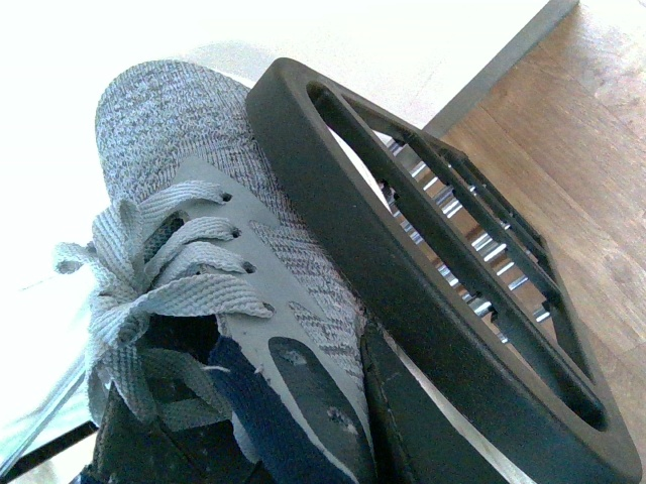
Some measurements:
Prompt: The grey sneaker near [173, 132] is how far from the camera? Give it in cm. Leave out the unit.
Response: 12.4

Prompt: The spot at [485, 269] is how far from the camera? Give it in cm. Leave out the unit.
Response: 14.9

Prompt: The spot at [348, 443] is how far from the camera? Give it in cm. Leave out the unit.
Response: 6.4

